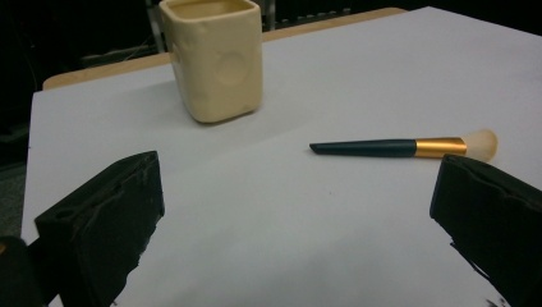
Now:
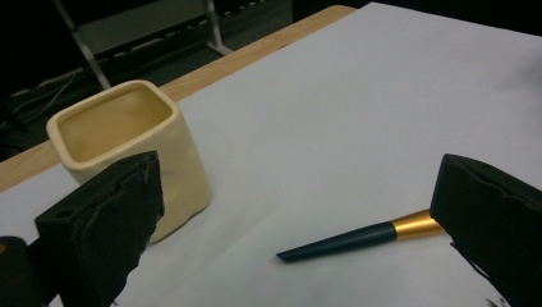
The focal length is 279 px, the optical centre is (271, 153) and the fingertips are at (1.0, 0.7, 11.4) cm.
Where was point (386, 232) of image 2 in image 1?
[408, 146]
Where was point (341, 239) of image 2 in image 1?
[367, 144]
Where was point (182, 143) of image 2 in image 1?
[254, 33]
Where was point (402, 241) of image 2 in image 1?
[419, 157]
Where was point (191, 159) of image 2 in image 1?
[257, 52]
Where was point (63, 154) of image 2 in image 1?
[173, 16]
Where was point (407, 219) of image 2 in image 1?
[428, 140]
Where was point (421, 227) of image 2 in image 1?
[439, 146]
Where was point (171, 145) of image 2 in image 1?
[248, 29]
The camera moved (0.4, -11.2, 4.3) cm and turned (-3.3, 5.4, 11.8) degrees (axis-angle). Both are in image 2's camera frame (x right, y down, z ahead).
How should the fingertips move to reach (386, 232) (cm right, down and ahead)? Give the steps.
In image 1: (408, 146)
Lens distortion: small
Without the rotation = (408, 146) rotated by (3.3, -5.4, -11.8) degrees = (372, 106)
Parallax in y = 106 - 232 = -126 px
Pixels from centre = 106 - 153 = -47 px
Depth = (focal length × move down - pixels from centre × move ahead) / parallax = (279 × (-11.2) - (-47) × 4.3) / (-126) = (-3124.8 - (-202.1)) / (-126) = -2922.7 / (-126) = 23.2 cm
Right of the camera = (x - centre x) × depth / focal length = (386 - 271) × 23.2 / 279 = 9.6 cm
Down from the camera = (y - centre y) × depth / focal length = (232 - 153) × 23.2 / 279 = 6.6 cm
From the fingertips = (right, down, depth) - fingertips = (9.6, 6.6, 23.2) - (1.0, 0.7, 11.4) = (8.6, 5.9, 11.8) cm
Would closing now pinch that exact spot? no
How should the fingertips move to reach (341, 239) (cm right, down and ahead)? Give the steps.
In image 1: (367, 144)
Lens distortion: small
Without the rotation = (367, 144) rotated by (3.3, -5.4, -11.8) degrees = (334, 112)
Parallax in y = 112 - 239 = -127 px
Pixels from centre = 112 - 153 = -41 px
Depth = (focal length × move down - pixels from centre × move ahead) / parallax = (279 × (-11.2) - (-41) × 4.3) / (-127) = (-3124.8 - (-176.3)) / (-127) = -2948.5 / (-127) = 23.2 cm
Right of the camera = (x - centre x) × depth / focal length = (341 - 271) × 23.2 / 279 = 5.8 cm
Down from the camera = (y - centre y) × depth / focal length = (239 - 153) × 23.2 / 279 = 7.2 cm
From the fingertips = (right, down, depth) - fingertips = (5.8, 7.2, 23.2) - (1.0, 0.7, 11.4) = (4.8, 6.5, 11.8) cm
Would closing now pinch that exact spot? no
